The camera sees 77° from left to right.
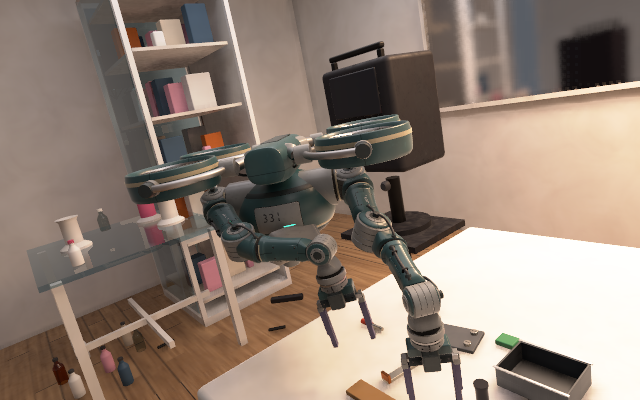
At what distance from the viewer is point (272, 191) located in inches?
42.56

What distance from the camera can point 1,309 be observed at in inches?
130.52

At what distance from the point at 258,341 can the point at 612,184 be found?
265.9cm

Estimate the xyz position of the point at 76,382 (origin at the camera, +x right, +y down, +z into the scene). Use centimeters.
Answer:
(-146.3, 109.7, 243.8)

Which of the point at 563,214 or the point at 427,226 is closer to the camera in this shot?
the point at 427,226

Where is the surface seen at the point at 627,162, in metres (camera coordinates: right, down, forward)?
(2.060, -0.251, 2.718)

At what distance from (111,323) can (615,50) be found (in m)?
4.202

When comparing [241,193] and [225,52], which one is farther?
[225,52]

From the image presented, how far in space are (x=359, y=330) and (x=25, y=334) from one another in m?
3.528

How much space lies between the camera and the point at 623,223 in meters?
2.841

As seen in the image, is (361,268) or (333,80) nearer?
(333,80)

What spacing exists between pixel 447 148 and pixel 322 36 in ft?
6.512

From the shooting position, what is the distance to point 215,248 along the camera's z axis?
8.233 ft

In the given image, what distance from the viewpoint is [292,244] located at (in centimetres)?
90.7

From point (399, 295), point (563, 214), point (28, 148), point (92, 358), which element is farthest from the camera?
point (28, 148)

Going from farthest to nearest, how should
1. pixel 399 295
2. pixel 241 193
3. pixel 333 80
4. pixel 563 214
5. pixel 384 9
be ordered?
pixel 384 9 → pixel 563 214 → pixel 333 80 → pixel 399 295 → pixel 241 193

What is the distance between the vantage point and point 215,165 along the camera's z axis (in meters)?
1.051

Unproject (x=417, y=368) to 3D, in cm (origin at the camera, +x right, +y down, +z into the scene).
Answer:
(23.1, 39.9, 96.1)

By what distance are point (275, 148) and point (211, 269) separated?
93.03 inches

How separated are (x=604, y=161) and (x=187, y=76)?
3.048m

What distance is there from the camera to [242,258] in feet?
3.208

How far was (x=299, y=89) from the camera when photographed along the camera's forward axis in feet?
16.334

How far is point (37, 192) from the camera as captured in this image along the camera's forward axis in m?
3.415
